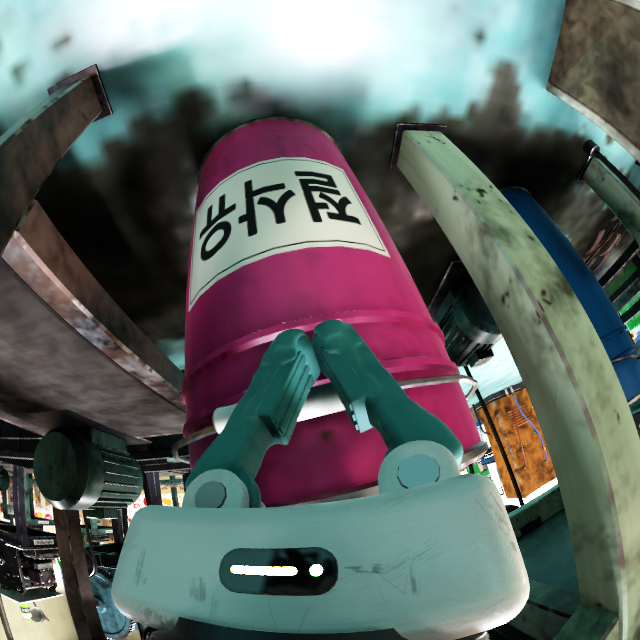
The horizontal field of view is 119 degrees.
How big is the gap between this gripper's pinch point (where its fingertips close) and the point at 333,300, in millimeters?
46

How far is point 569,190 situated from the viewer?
1.567 feet

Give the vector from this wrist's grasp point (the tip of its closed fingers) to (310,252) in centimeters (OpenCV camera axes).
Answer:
(-0.4, -5.1, 5.8)

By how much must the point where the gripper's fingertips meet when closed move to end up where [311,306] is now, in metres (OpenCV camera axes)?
(-0.003, -0.017, 0.037)

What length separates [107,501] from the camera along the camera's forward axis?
0.41 m

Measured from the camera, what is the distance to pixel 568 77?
0.23m

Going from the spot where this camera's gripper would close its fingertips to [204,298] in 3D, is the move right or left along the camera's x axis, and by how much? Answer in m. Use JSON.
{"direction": "left", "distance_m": 0.074}

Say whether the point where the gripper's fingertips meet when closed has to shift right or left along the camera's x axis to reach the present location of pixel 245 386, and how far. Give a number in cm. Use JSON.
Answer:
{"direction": "left", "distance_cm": 3.5}

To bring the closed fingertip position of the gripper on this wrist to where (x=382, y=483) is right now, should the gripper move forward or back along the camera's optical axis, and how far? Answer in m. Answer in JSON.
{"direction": "back", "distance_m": 0.064}

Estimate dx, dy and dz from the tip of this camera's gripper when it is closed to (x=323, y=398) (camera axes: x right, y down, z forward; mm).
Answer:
(3, 19, -11)

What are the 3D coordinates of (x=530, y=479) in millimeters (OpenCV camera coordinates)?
(2188, 1658, 2366)

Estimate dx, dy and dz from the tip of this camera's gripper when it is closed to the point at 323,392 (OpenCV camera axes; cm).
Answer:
(0.3, 1.7, -1.0)

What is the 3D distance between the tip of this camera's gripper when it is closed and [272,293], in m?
0.06

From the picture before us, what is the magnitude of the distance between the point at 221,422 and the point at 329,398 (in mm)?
44

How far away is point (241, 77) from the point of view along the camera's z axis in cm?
24.8

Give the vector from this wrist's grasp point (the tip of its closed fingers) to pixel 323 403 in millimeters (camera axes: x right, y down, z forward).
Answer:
(3, 21, -11)

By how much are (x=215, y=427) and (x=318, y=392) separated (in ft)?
0.14

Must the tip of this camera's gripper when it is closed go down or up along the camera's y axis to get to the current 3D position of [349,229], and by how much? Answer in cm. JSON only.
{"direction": "up", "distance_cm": 7.1}

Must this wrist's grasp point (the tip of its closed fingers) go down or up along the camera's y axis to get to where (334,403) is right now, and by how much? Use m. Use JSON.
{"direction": "down", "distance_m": 0.021}
